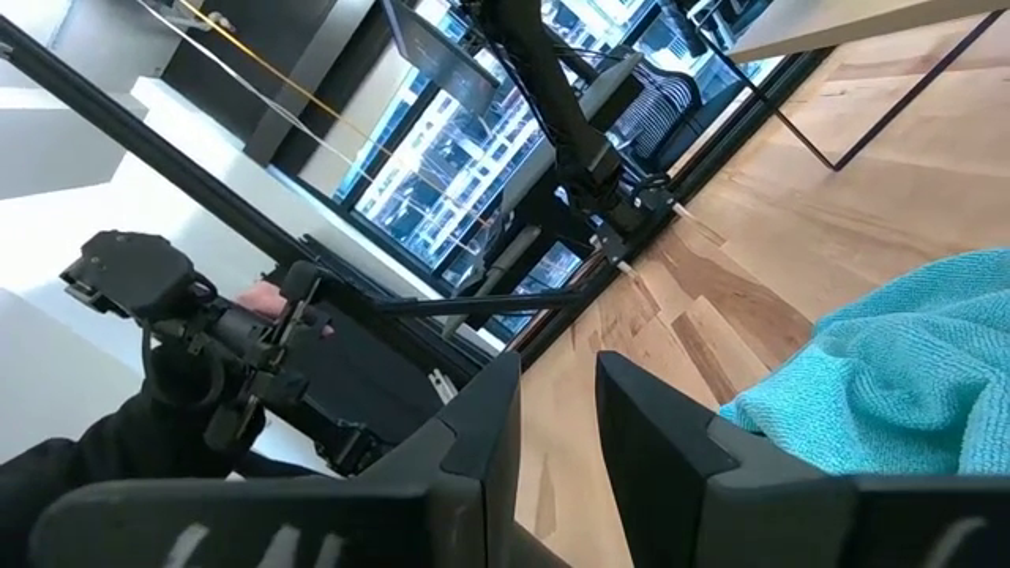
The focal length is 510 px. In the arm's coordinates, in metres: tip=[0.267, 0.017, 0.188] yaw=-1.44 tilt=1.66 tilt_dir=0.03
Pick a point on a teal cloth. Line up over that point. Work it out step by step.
Teal cloth: at (886, 403)
Going straight down, the gripper lands: below the picture
Offset right in the picture ≈ 0.057 m
Offset up in the picture ≈ 0.105 m
Picture right, in the arm's axes = (cos(yaw), sin(yaw)) = (cos(-1.44), sin(-1.44)) = (0.130, -0.991)
Picture up, in the arm's axes = (-sin(yaw), cos(yaw)) = (0.991, 0.130)
Move = offset right × picture right + offset up × picture up = 0.057 × (0.130, -0.991) + 0.105 × (0.991, 0.130) = (0.111, -0.043) m
New position = tip + move = (0.267, 0.017) + (0.111, -0.043) = (0.378, -0.026) m
Distance to move = √(0.111² + (-0.043)²) = 0.119 m
Lined up before the move (within 0.02 m)? 0.119 ≥ 0.02, so no
